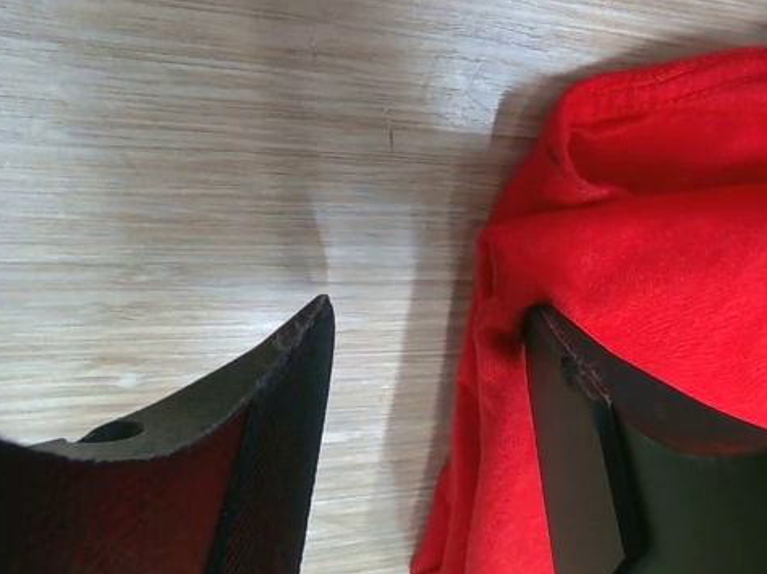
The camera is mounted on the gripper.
left or right from the fingertips to the red cloth seen at (743,214):
right
forward reach from the jaw tips to the red cloth seen at (743,214):
1.8 centimeters
